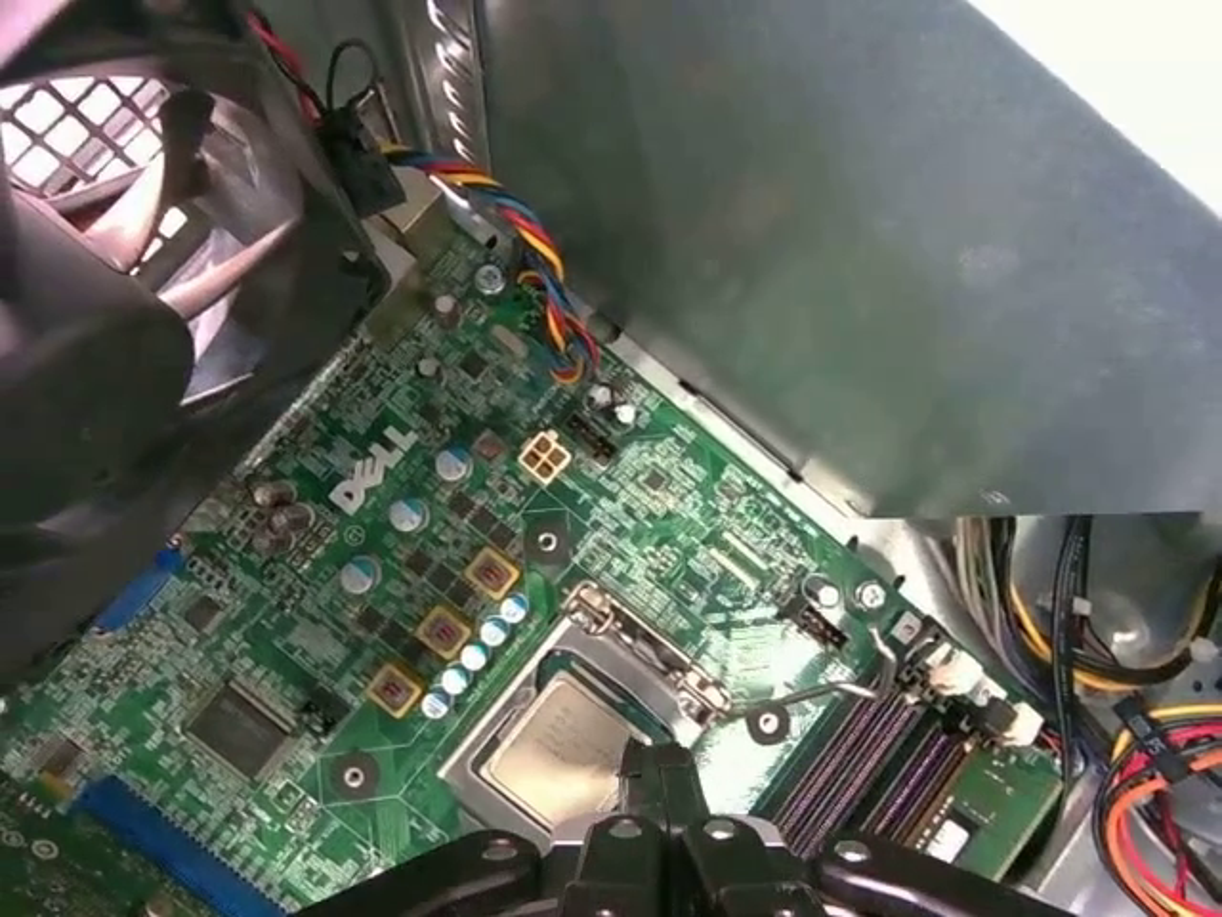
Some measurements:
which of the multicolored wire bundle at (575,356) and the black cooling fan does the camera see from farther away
multicolored wire bundle
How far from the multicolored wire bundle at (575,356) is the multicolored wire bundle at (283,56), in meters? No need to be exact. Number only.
0.11
